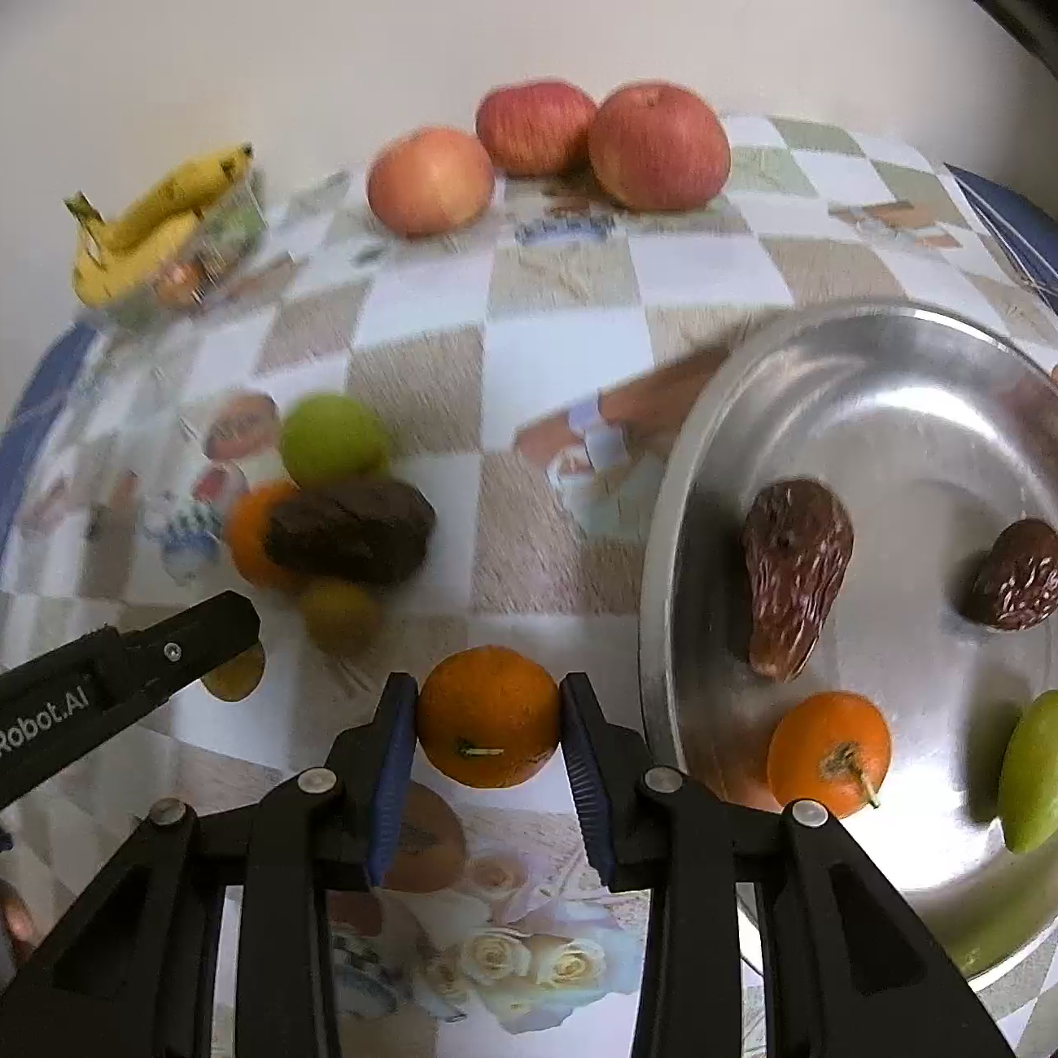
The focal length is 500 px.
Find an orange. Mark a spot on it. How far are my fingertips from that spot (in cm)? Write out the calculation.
Where the fingertips would meet: at (486, 697), depth ~ 12.9 cm
Orange: at (489, 717), depth ~ 10.4 cm
Ahead = object depth - fingertip depth = 10.4 - 12.9 = -2.5 cm
Right of the fingertips ~ 0.0 cm
Down from the fingertips ~ -0.2 cm
Distance = sqrt(ahead**2 + right**2 + down**2) = sqrt((-2.5)**2 + 0.0**2 + (-0.2)**2) = 2.5 cm
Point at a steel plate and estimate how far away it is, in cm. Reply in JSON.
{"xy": [892, 391], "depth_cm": 13.0}
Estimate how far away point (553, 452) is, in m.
0.17
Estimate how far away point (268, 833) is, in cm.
6.1
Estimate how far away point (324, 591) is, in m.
0.15
